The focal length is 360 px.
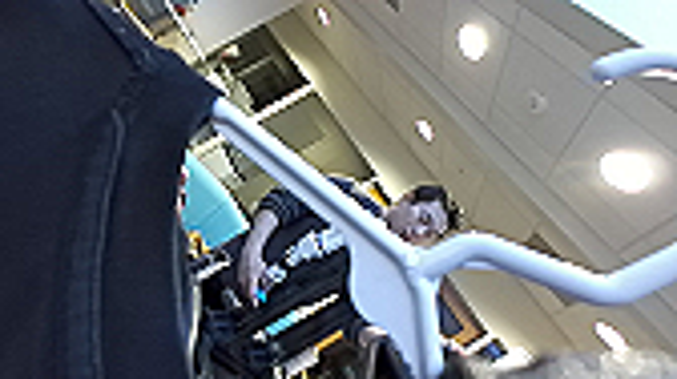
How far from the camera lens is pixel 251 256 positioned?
1067 mm

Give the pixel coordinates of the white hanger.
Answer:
(388, 268)

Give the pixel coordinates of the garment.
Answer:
(82, 203)
